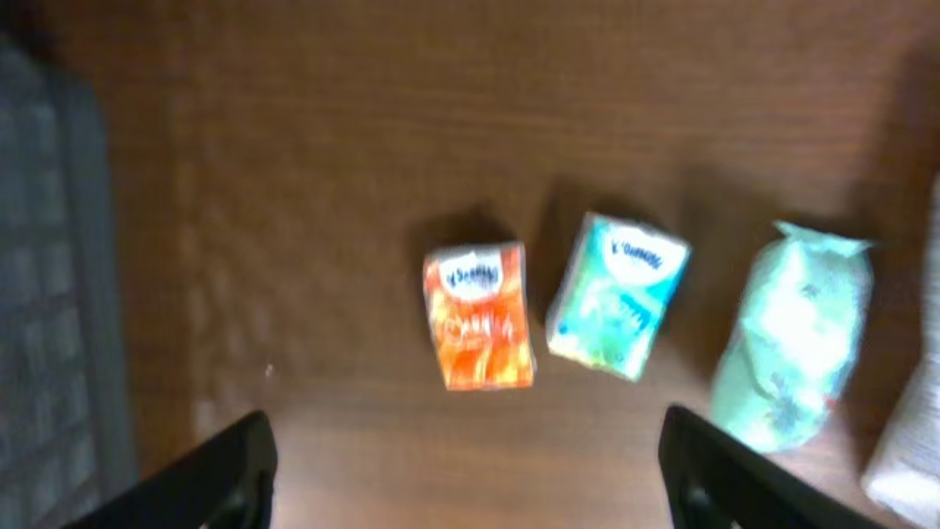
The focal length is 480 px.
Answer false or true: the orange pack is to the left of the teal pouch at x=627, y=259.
true

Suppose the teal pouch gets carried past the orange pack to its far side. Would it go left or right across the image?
left

